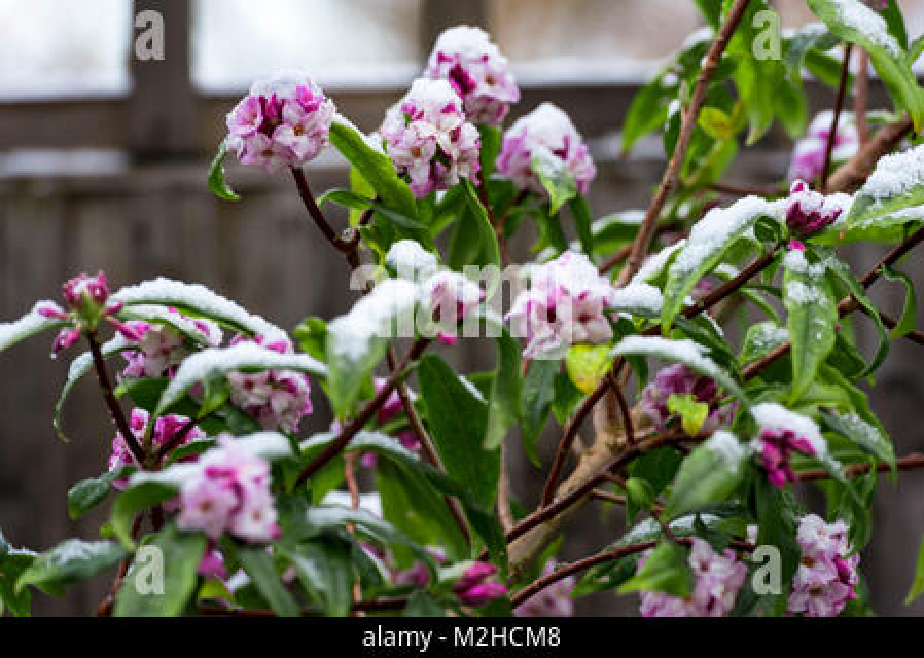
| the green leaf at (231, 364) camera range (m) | 0.69 |
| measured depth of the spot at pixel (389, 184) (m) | 0.79 |
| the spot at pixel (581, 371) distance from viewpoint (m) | 0.69 |
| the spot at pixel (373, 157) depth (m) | 0.78 |
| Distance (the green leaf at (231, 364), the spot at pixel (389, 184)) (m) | 0.14 |
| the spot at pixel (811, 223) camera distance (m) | 0.73 |
